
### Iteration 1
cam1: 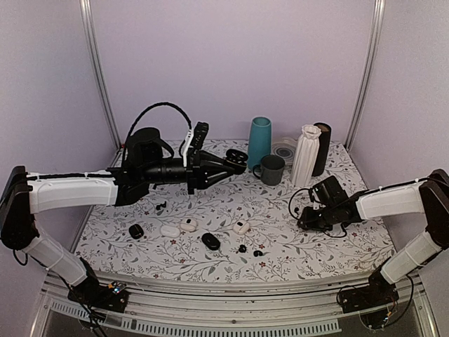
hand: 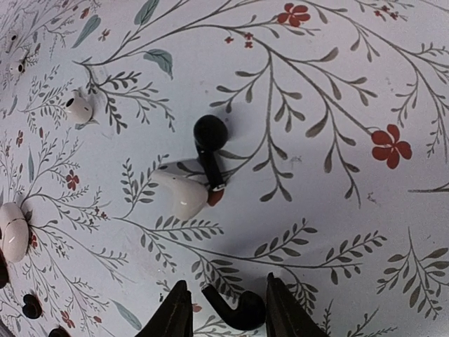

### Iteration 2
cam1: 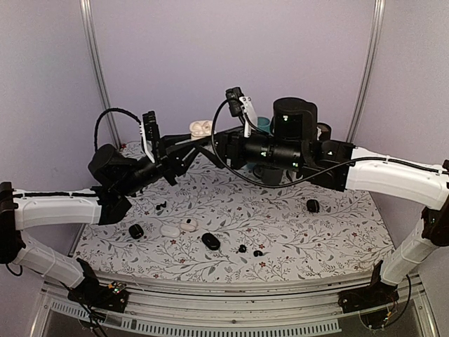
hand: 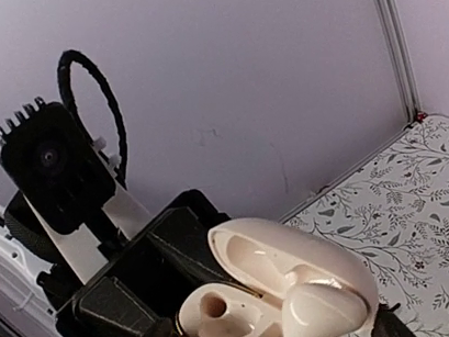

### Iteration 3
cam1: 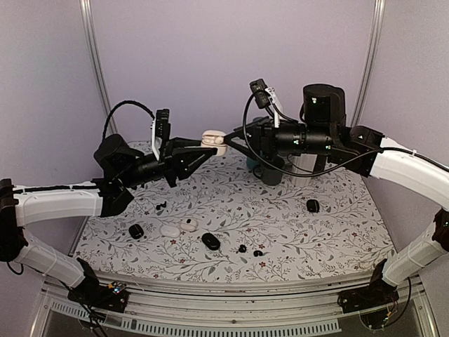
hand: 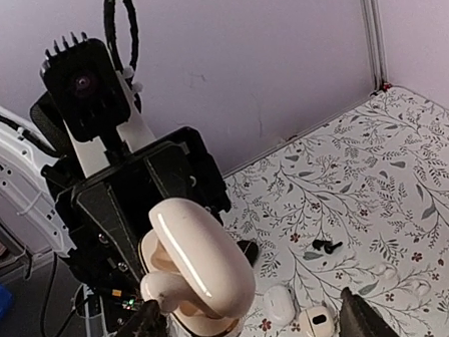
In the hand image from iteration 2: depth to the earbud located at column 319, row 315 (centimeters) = 7.2
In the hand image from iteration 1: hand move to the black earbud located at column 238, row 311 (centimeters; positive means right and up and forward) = +0.5, -1.5, -0.3
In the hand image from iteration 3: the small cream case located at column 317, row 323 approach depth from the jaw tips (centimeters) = 21.1
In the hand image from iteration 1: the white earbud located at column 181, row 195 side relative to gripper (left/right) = left
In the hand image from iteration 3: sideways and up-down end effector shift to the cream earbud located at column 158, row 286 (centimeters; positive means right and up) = -2.9, +0.3
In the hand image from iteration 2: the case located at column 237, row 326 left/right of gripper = left
